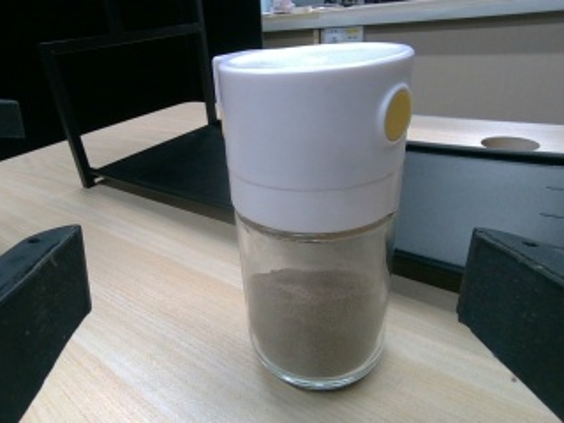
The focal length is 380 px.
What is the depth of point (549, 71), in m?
1.273
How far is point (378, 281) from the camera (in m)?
0.146
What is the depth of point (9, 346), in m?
0.061
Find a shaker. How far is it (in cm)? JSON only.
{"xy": [316, 212], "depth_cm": 12.2}
